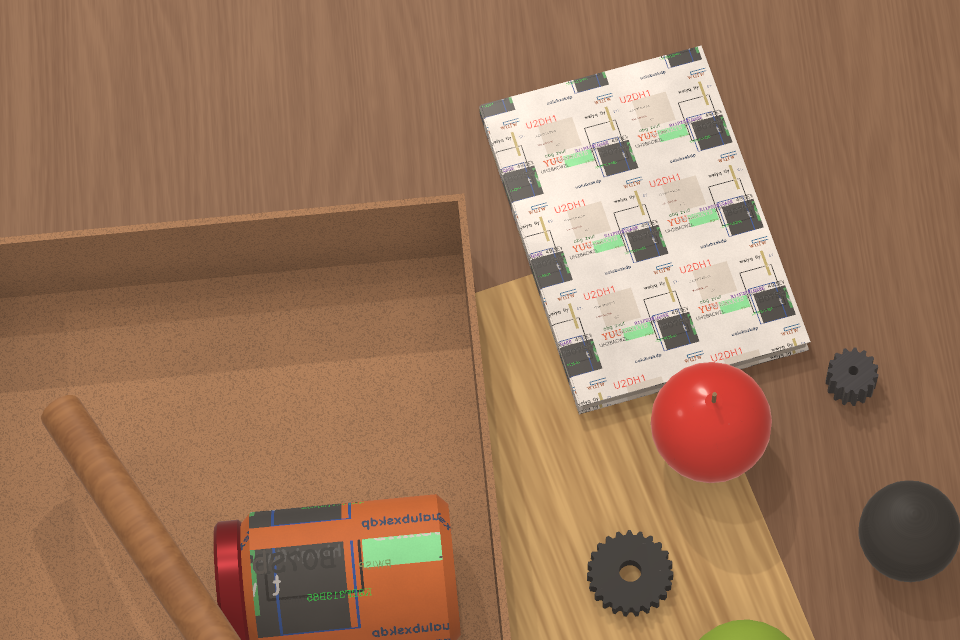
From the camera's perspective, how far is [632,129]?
185.5 centimetres

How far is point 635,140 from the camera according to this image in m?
1.852

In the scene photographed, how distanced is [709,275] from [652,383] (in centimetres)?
7.7

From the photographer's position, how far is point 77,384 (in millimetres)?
1805

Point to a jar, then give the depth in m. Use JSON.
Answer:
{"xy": [340, 572], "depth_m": 1.667}

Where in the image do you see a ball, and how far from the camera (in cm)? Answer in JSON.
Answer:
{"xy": [909, 531], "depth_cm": 170.3}

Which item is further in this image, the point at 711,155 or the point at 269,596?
the point at 711,155

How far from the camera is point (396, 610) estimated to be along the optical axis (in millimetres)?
1670

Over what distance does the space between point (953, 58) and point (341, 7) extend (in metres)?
0.376

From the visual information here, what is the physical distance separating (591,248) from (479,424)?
0.135 m

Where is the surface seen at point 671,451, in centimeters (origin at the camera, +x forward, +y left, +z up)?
(173.7, -10.8, -7.4)

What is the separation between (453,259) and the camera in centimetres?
183.3

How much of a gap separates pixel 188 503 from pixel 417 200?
218mm

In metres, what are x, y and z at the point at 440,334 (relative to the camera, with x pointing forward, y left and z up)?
(1.813, 0.023, -0.009)

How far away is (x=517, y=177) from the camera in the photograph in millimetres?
1844

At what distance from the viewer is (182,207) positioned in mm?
1855

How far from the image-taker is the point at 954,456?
1.779m

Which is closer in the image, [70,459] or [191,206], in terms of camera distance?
[70,459]
